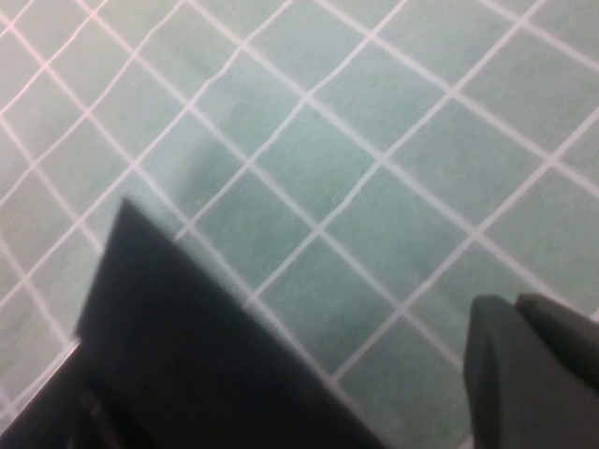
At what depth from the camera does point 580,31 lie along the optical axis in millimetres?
237

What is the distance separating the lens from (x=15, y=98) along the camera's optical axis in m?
0.325

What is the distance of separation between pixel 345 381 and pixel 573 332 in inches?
5.35

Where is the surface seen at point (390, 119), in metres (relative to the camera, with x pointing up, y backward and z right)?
(0.052, -0.252, 0.041)

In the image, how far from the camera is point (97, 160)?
0.961 feet

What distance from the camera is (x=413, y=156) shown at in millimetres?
244

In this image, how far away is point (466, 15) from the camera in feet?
0.843

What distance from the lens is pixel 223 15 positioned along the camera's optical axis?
0.972 ft

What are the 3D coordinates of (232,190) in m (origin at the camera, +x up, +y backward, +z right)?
(0.022, -0.263, -0.030)

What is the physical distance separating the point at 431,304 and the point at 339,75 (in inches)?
4.54

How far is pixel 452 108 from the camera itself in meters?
0.245

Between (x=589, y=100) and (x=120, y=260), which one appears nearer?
(x=589, y=100)

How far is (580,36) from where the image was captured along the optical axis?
236mm

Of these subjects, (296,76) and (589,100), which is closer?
(589,100)

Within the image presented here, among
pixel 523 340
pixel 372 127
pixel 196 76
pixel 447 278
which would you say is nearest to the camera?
pixel 523 340

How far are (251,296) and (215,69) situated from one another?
0.120 m

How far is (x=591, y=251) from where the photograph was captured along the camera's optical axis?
21.0 cm

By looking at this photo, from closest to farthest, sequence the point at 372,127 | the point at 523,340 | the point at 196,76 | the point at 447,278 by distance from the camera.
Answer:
1. the point at 523,340
2. the point at 447,278
3. the point at 372,127
4. the point at 196,76

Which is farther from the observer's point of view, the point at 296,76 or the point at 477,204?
the point at 296,76

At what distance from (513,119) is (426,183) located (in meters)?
0.043

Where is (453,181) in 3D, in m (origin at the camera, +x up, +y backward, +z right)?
(0.023, -0.235, 0.064)

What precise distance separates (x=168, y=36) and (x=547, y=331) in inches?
10.37

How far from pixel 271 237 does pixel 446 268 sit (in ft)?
0.249
